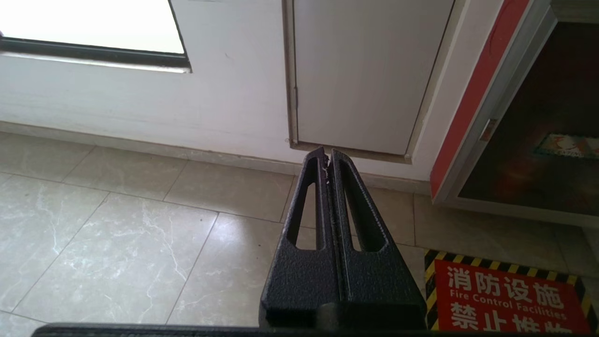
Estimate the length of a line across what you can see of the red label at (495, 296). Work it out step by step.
Actual span: about 52.0 cm
Edges: (437, 295), (577, 298)
Apparent span = sqrt((577 - 437)^2 + (298 - 295)^2) = 140 px
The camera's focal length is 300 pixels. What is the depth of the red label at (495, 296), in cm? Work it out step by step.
Distance = focal length * actual span / apparent span = 300 * 52.0 / 140 = 111.4 cm
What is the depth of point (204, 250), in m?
1.282
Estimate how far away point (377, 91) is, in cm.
117.2
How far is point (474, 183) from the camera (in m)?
1.125
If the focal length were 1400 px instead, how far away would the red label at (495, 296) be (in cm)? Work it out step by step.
Distance = focal length * actual span / apparent span = 1400 * 52.0 / 140 = 520.0 cm
